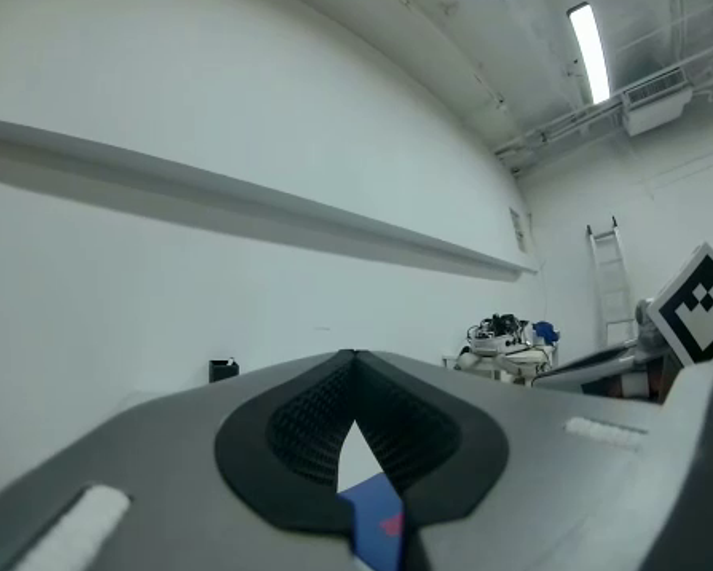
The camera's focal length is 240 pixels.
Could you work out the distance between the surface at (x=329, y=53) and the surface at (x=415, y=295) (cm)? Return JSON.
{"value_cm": 359.4}
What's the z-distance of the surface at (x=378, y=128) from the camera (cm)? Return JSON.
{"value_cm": 279.8}
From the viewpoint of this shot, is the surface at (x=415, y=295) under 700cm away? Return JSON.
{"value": true}
